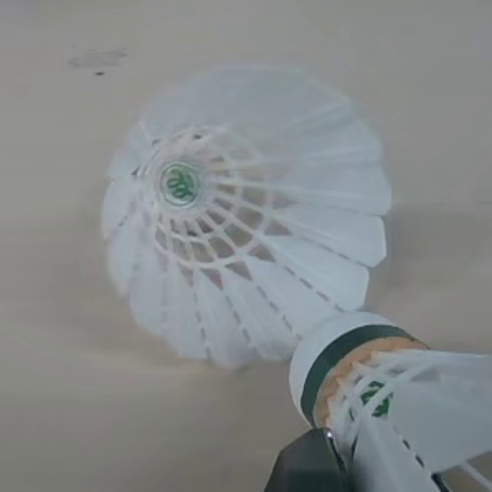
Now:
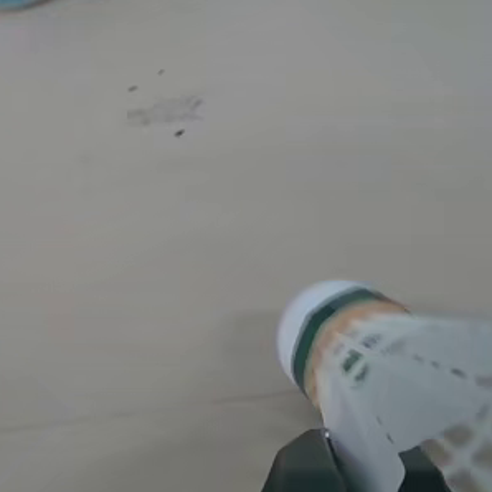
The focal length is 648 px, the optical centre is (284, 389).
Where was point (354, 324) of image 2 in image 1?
moved
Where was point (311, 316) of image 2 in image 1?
moved
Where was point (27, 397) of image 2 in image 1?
out of view
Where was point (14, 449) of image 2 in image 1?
out of view
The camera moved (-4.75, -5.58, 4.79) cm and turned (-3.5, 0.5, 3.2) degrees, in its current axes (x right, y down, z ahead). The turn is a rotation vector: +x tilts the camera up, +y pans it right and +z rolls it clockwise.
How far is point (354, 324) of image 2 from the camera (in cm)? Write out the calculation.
In image 1: it moved, so can't triangulate
Depth ≈ 12.6 cm
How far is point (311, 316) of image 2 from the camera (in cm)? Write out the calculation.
In image 1: it moved, so can't triangulate
Depth ≈ 13.2 cm
